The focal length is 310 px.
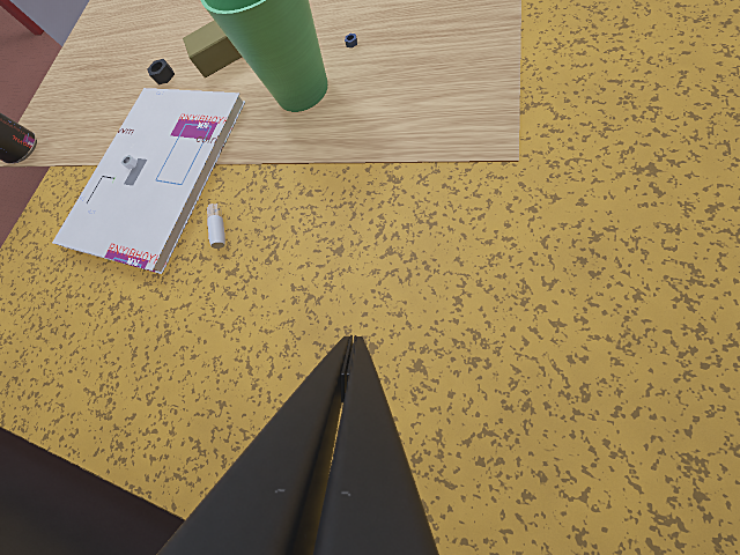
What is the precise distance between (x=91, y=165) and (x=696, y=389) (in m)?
0.614

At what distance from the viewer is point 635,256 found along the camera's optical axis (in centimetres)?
22.0

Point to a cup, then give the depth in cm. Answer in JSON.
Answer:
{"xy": [276, 46], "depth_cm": 26.1}

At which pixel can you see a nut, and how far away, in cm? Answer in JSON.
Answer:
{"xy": [350, 41], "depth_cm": 34.0}

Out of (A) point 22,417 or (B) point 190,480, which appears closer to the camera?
(B) point 190,480

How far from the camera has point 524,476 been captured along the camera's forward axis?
194mm

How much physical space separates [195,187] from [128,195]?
7.9cm

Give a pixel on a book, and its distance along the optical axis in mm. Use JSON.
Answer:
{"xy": [158, 180], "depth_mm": 328}

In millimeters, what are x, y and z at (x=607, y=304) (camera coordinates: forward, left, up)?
(214, -166, -19)

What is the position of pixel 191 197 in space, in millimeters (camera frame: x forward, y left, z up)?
(317, 184, 83)

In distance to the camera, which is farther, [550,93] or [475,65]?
[475,65]

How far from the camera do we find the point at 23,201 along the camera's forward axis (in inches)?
55.28

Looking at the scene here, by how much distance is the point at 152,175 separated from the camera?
13.10 inches

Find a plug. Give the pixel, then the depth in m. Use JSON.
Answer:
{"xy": [215, 226], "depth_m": 0.293}

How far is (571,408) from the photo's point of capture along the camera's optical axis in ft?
0.656

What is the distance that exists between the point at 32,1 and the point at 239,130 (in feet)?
5.233

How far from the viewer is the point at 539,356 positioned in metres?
0.213

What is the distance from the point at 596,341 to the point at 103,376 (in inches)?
16.06

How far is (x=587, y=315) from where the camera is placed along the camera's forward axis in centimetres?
21.5

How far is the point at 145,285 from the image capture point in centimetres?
30.5

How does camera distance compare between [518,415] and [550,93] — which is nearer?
[518,415]
